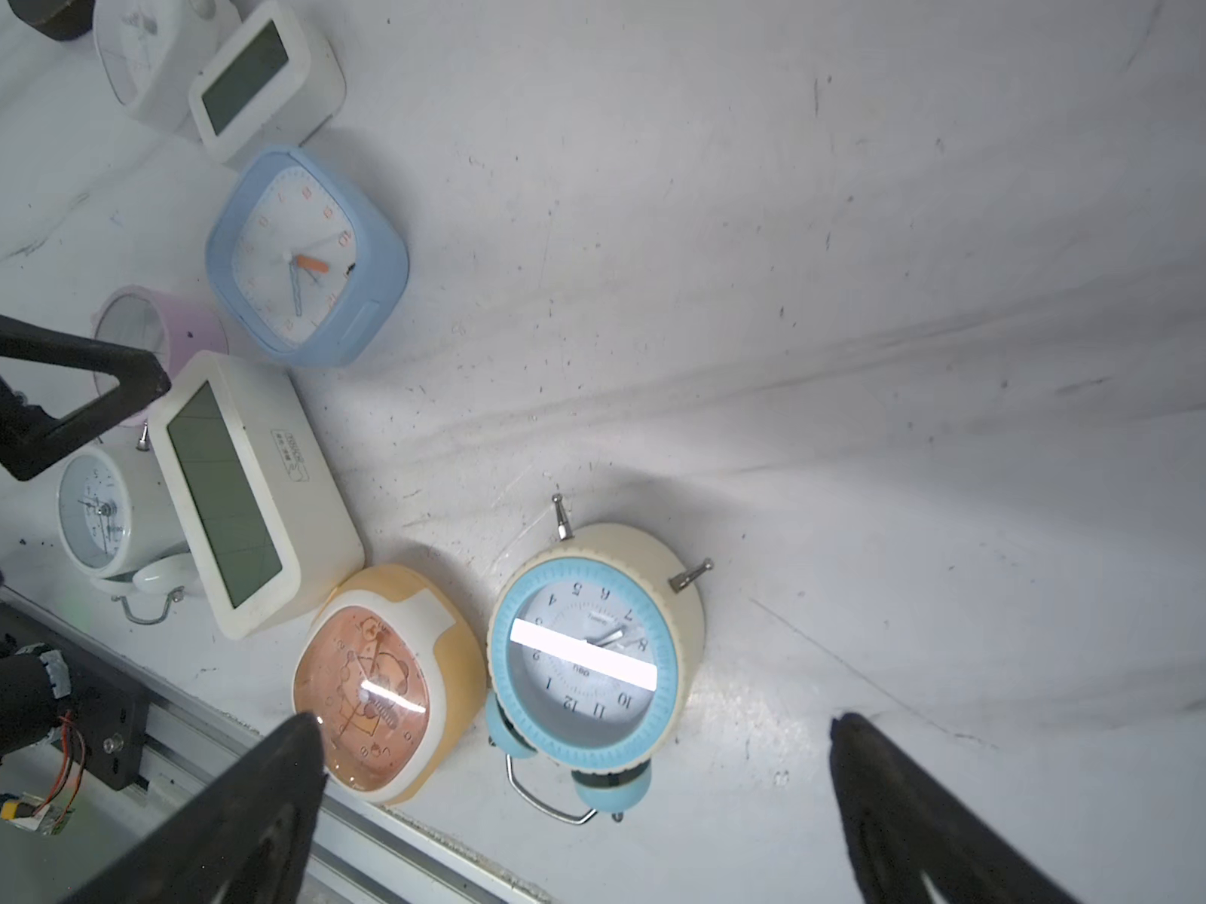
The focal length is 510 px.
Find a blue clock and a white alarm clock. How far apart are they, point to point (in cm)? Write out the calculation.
Blue clock: at (307, 261), depth: about 26.9 cm
White alarm clock: at (261, 513), depth: about 26.0 cm
Gap in the image plane: about 12.5 cm
Depth gap = 26.9 - 26.0 = 0.9 cm
Straight-line distance = sqrt(gap in the image plane^2 + depth gap^2) = sqrt(12.5^2 + 0.9^2) = 12.5 cm
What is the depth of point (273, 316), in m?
0.280
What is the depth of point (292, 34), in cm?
28.4
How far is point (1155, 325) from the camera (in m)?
0.181
